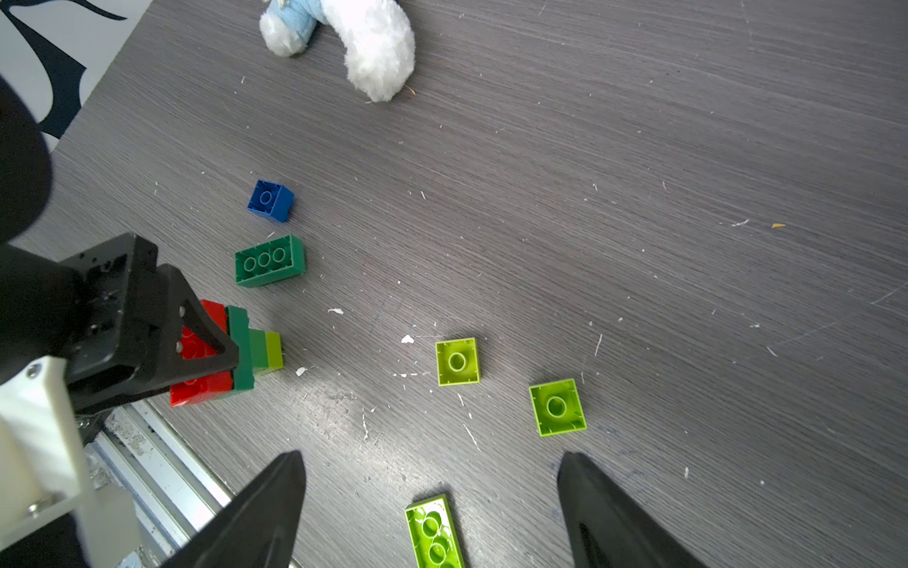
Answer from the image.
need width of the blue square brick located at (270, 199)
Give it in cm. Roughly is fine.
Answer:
4 cm
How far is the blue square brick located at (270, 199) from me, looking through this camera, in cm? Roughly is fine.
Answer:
32 cm
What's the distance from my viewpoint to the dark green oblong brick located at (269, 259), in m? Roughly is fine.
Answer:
0.30 m
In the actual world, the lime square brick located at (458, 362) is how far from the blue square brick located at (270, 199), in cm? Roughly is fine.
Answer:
24 cm
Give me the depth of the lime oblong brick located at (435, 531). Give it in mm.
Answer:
237 mm
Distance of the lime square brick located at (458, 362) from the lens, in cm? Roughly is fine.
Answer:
25 cm
